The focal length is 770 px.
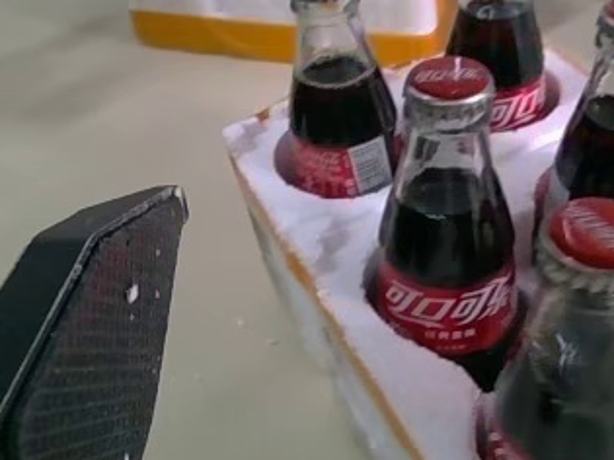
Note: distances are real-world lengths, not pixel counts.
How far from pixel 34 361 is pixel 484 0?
30.2 cm

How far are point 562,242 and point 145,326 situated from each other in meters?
0.120

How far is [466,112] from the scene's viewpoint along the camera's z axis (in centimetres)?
22.8

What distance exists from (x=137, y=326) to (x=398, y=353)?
0.186 m

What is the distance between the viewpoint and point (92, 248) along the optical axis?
77mm

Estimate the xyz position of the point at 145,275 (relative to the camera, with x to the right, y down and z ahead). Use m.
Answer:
(-0.018, 0.005, 0.089)

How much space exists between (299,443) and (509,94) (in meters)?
0.182

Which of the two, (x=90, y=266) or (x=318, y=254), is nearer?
(x=90, y=266)

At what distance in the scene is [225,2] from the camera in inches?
22.39

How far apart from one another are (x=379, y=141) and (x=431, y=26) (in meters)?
0.253

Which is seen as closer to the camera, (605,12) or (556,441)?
(556,441)

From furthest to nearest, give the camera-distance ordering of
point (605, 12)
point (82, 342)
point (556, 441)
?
point (605, 12) > point (556, 441) > point (82, 342)

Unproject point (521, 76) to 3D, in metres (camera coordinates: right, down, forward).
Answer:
(0.097, -0.069, 0.339)

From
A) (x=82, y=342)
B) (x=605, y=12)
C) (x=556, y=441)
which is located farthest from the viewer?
(x=605, y=12)

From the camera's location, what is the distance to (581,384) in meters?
0.191

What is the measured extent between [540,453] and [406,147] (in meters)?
0.100

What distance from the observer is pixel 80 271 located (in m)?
0.074

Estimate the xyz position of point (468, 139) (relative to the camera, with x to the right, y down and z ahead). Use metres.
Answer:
(0.050, -0.028, 0.235)

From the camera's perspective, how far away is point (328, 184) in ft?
1.070

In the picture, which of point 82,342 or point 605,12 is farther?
point 605,12

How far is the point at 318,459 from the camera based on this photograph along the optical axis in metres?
0.341

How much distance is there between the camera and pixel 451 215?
0.248m

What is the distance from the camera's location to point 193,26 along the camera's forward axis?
0.599 metres
